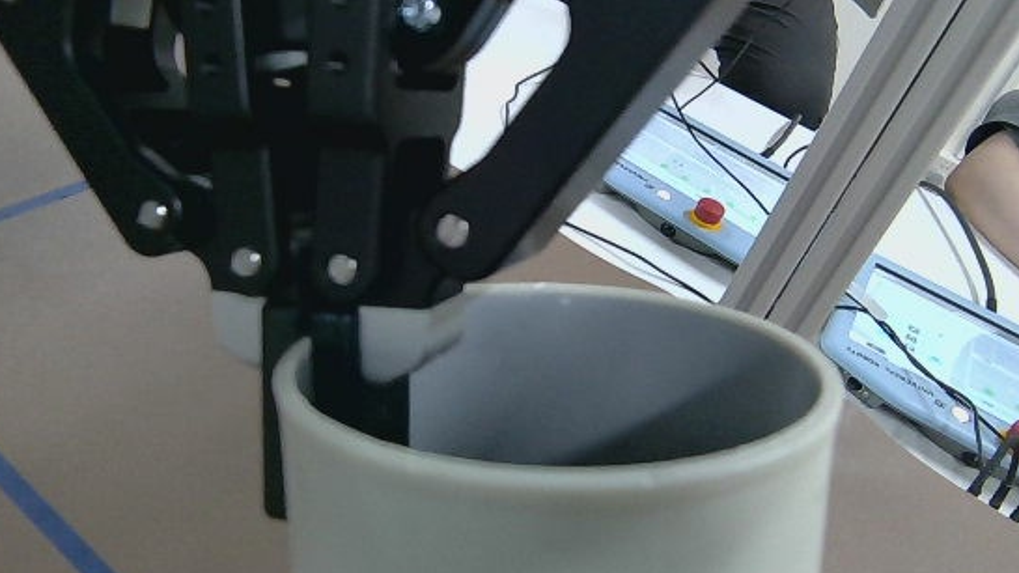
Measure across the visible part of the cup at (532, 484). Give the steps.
True size ≈ 8.1 cm
Opposite edges: (286, 484), (829, 484)
Size in the image = 829 − 286 = 543 px
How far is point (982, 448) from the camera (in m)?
0.677
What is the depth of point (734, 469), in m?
0.108
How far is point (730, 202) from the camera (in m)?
0.926
